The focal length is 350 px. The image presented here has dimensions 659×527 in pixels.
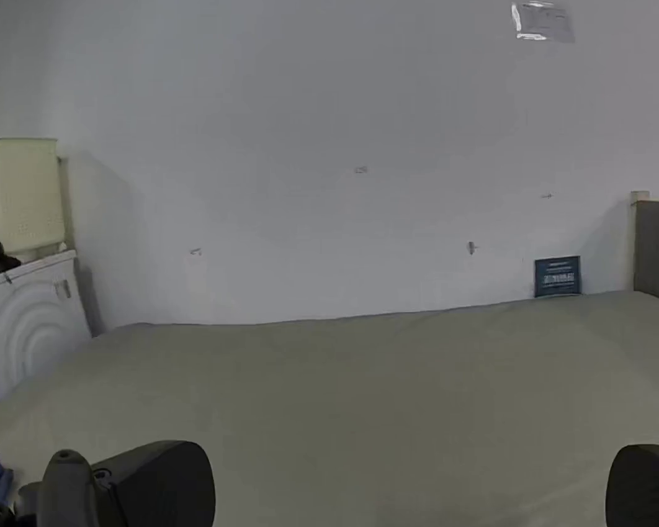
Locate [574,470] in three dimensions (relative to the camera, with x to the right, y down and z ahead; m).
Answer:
(0.308, 0.279, 0.332)

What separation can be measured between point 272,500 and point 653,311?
0.984 meters

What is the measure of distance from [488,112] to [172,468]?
1.188m

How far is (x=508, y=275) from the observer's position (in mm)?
1069

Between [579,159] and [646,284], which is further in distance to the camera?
[579,159]

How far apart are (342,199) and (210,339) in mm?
617

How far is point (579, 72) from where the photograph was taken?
0.880 metres

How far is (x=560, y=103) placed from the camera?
3.027ft

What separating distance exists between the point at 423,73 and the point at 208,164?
798 millimetres

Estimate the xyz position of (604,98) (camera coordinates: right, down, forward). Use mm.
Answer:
(914, -601, 874)

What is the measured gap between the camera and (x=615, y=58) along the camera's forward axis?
828mm

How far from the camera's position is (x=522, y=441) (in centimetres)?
42.0

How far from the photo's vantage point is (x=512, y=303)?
1.002m

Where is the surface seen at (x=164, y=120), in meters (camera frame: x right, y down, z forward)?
(-0.658, -0.536, 1.227)

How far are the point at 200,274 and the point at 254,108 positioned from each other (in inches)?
24.47

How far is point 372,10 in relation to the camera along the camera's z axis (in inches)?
39.38

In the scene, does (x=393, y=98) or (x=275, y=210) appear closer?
(x=393, y=98)

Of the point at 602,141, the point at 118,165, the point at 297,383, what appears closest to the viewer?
the point at 297,383

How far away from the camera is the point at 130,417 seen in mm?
658

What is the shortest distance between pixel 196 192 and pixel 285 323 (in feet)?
1.878

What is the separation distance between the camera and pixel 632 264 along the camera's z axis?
0.898 meters

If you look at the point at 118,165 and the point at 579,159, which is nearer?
the point at 579,159

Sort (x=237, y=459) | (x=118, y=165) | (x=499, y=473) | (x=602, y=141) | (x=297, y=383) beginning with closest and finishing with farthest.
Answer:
(x=499, y=473), (x=237, y=459), (x=297, y=383), (x=602, y=141), (x=118, y=165)
